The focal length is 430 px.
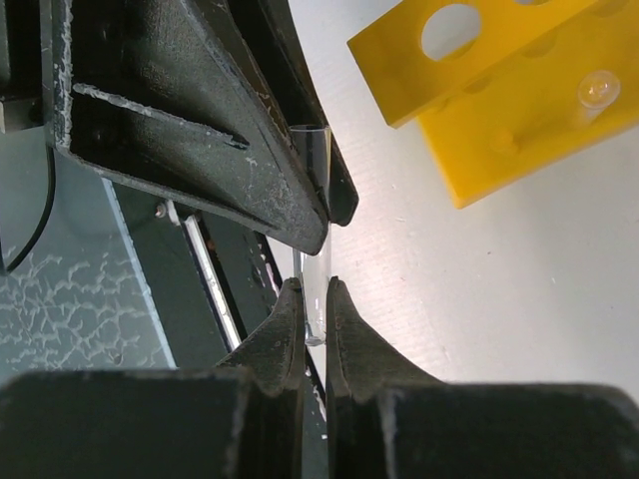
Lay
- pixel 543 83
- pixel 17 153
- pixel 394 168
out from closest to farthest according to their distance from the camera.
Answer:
pixel 543 83, pixel 394 168, pixel 17 153

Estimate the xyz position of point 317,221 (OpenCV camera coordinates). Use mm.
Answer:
(-1, -5, 122)

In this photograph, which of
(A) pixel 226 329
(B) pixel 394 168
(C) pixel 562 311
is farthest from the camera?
(A) pixel 226 329

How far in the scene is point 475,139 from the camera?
22.4 cm

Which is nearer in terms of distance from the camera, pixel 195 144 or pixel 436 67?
pixel 195 144

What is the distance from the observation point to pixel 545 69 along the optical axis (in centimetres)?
20.4

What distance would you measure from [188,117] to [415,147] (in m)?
0.162

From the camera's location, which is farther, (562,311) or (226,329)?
(226,329)

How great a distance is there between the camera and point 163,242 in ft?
1.118

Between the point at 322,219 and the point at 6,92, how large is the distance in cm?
9.2

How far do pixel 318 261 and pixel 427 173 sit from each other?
13.4 cm

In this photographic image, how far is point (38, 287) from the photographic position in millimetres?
421

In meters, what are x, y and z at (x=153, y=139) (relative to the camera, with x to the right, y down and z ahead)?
(-0.050, -0.030, 0.130)

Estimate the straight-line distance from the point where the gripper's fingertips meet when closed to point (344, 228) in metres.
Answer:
0.130

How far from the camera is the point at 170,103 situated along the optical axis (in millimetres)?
121

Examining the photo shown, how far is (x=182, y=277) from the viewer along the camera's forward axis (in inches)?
13.25

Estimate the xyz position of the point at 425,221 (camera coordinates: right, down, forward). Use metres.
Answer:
(0.062, -0.011, 0.253)

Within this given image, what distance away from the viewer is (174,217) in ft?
1.090

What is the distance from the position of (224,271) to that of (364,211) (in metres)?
0.119

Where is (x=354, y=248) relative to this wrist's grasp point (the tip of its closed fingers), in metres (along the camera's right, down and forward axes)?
(0.023, -0.011, 0.125)

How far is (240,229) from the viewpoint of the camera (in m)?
0.310

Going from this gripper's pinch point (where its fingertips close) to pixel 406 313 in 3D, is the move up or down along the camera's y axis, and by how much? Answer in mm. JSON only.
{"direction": "down", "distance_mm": 29}

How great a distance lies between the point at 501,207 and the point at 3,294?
488 mm

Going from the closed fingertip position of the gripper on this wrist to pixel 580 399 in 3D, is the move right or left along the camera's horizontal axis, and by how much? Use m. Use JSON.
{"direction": "right", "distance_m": 0.021}

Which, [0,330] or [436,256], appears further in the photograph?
[0,330]

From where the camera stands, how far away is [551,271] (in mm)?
226

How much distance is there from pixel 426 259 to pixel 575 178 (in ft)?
0.290
